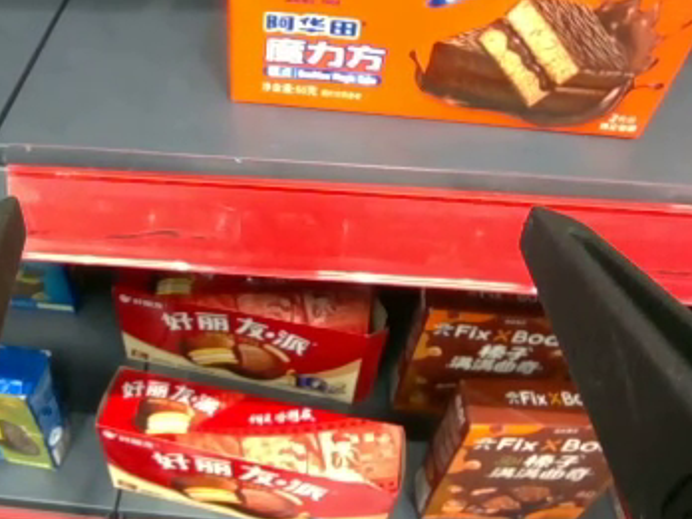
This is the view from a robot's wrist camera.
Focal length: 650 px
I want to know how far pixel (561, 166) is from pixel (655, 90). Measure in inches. 1.7 in
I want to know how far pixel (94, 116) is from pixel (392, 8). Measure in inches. 5.1 in
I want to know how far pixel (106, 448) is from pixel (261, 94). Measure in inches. 13.8 in
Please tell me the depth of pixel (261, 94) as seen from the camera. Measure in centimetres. 27.5 cm
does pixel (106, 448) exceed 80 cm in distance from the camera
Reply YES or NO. NO
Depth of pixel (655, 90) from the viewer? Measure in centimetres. 26.7 cm
